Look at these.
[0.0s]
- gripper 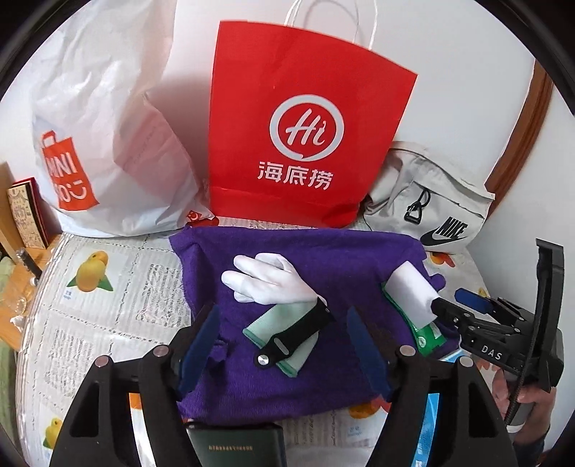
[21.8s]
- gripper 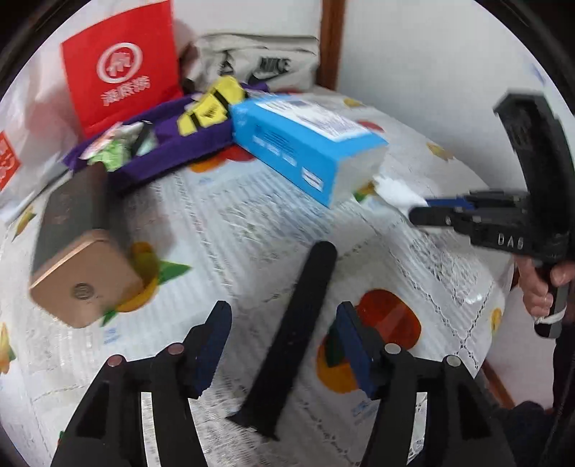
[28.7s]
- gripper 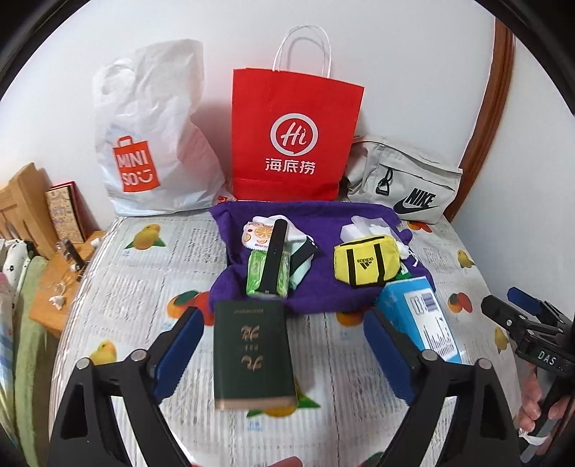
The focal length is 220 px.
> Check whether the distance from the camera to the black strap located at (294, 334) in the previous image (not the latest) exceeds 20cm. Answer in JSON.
{"value": false}
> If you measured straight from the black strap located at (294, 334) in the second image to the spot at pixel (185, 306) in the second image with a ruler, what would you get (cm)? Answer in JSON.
{"value_cm": 7.4}
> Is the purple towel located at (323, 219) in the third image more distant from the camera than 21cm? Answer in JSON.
{"value": true}
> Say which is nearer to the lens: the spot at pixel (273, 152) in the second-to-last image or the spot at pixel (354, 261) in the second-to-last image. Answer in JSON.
{"value": "spot at pixel (354, 261) in the second-to-last image"}
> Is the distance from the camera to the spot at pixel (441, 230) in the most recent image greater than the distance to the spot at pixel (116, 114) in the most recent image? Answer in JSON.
{"value": true}
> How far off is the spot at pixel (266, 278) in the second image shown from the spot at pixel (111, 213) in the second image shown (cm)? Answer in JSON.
{"value_cm": 12.4}
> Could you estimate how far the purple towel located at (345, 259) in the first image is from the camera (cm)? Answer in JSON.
{"value_cm": 31.3}
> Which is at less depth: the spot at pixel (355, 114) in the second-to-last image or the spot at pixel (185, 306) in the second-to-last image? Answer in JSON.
{"value": "spot at pixel (185, 306) in the second-to-last image"}
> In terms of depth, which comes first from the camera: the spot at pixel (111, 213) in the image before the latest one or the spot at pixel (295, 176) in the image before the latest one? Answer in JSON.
{"value": "spot at pixel (111, 213) in the image before the latest one"}
